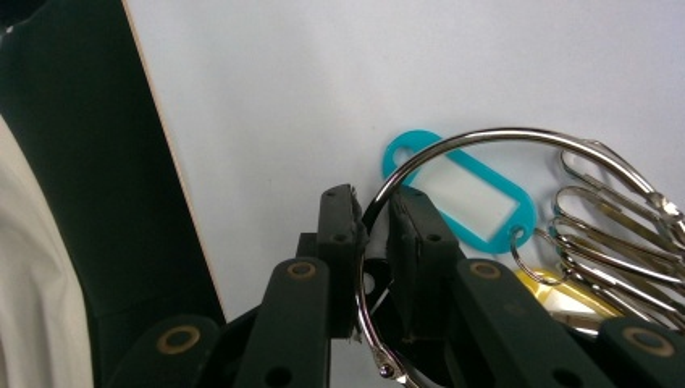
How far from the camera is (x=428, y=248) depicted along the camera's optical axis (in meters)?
0.067

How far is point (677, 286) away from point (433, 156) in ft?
0.214

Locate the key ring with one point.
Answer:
[485,141]

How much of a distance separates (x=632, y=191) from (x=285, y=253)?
0.101 metres

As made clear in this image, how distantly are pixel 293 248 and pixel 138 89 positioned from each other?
0.168 metres

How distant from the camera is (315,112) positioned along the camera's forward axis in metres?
0.118

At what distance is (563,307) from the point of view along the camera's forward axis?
96 mm

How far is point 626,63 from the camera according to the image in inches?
3.99

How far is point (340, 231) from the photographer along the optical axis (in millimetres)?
73

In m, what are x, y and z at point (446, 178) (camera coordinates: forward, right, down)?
(0.105, 0.031, -0.004)

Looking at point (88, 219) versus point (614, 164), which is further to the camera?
point (88, 219)

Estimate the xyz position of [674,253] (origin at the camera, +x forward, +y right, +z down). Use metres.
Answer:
(0.083, 0.079, 0.014)

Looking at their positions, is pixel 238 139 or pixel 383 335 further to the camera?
pixel 238 139

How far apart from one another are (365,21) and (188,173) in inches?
3.19

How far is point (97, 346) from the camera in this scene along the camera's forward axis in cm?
20.7

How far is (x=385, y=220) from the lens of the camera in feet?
0.322

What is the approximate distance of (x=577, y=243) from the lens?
0.094m

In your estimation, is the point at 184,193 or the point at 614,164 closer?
the point at 614,164
